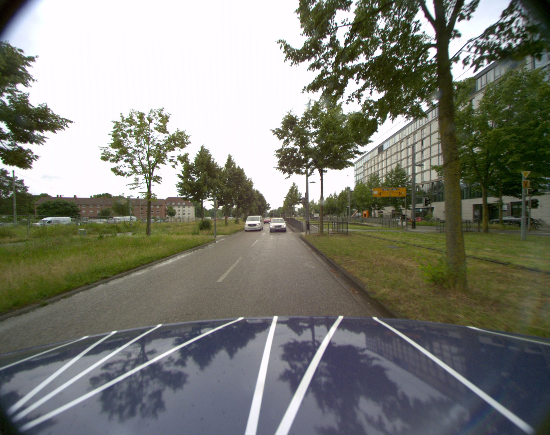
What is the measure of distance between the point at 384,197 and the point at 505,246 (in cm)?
3782

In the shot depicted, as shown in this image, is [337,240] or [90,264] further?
[337,240]

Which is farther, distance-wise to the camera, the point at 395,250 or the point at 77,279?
the point at 395,250

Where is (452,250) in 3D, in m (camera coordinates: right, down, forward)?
(2.84, 0.50, 3.12)

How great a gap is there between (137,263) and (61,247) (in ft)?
23.8

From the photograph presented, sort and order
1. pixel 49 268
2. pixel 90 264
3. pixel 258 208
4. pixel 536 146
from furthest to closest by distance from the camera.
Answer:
pixel 258 208, pixel 536 146, pixel 90 264, pixel 49 268

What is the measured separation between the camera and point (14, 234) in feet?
48.2

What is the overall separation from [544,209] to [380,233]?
3336 cm

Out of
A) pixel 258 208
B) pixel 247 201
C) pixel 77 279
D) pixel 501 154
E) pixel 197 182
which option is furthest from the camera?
pixel 258 208

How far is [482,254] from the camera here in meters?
7.32

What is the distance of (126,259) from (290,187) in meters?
26.9

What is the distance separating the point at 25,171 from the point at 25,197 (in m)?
86.7

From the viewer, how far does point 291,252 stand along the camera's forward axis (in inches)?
363

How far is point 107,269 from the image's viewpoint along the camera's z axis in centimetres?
606

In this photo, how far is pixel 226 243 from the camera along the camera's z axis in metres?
12.9

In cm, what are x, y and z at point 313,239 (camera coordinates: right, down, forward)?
(234, 125, 1195)

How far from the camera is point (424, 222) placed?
3312cm

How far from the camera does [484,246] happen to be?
8977 mm

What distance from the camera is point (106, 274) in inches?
227

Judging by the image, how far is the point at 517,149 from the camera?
10.9 meters

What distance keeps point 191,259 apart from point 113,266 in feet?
8.46

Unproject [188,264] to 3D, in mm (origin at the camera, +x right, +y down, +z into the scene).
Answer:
(-3303, 1705, 7292)

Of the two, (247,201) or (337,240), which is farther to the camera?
(247,201)
